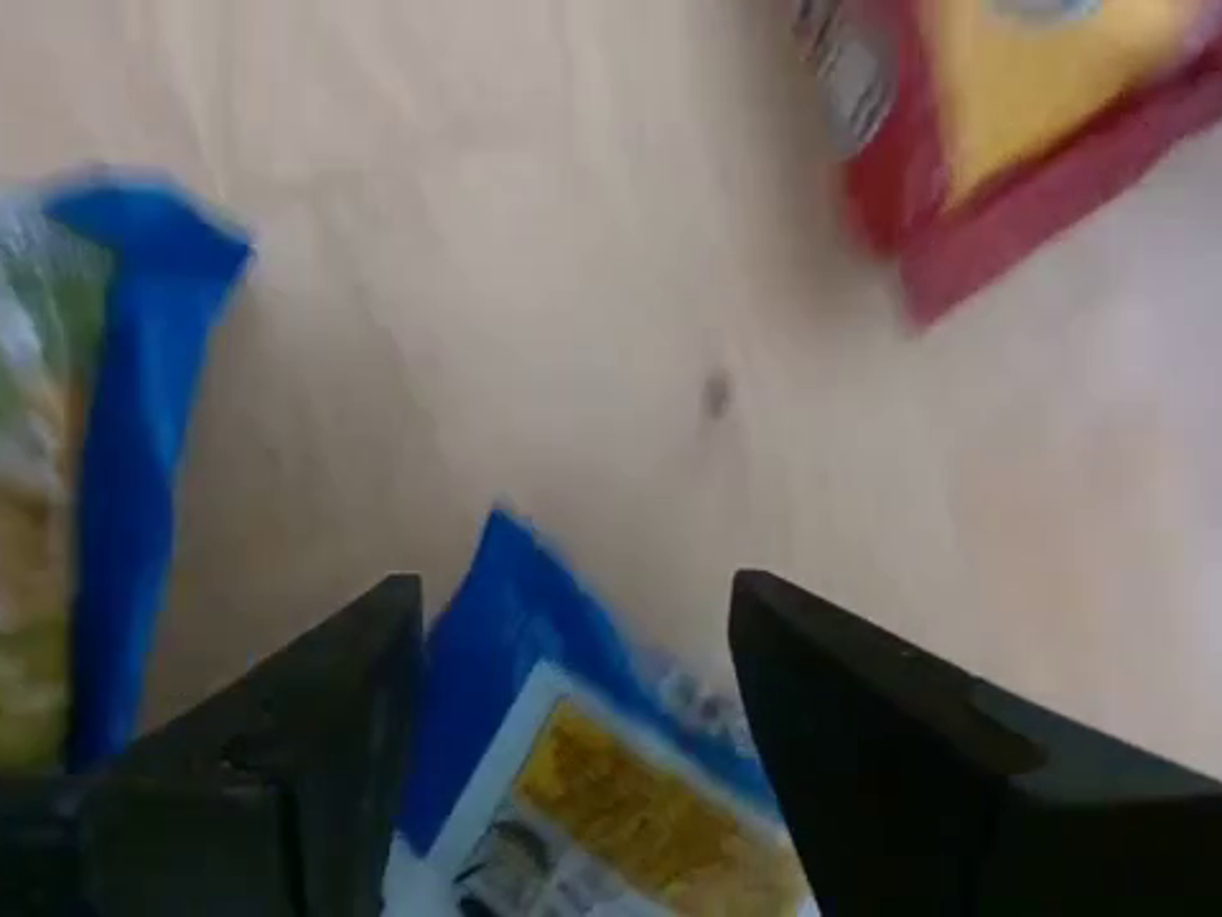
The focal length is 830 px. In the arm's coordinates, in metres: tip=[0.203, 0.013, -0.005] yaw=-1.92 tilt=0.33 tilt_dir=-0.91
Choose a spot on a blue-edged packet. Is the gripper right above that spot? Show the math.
Blue-edged packet: pixel (574, 762)
Going straight down, the gripper lands at: (574, 602)
Gap right in the picture ≈ -0.004 m
Gap up in the picture ≈ -0.014 m
Picture right, in the arm's axes = (cos(yaw), sin(yaw)) = (cos(-1.92), sin(-1.92)) = (-0.342, -0.940)
Picture up, in the arm's axes = (-sin(yaw), cos(yaw)) = (0.940, -0.342)
Move = gap right * picture right + gap up * picture up = -0.004 * (-0.342, -0.940) + (-0.014) * (0.940, -0.342) = (-0.012, 0.009) m
New position = tip + move = (0.203, 0.013) + (-0.012, 0.009) = (0.191, 0.022) m
Distance to move = sqrt((-0.012)^2 + 0.009^2) = 0.015 m
Lined up (within 0.02 m)? 0.015 < 0.02, so yes
